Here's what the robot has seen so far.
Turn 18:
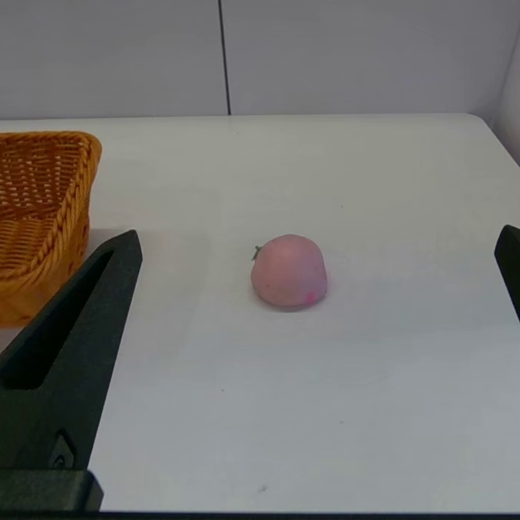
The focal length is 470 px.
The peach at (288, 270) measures 6 cm across.
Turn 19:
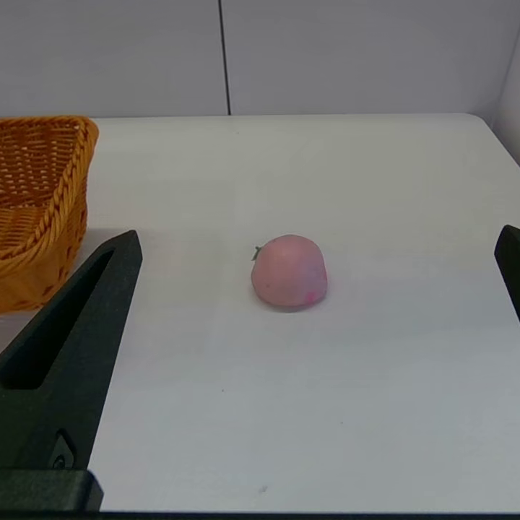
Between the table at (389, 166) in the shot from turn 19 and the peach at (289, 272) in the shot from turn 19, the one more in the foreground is the peach.
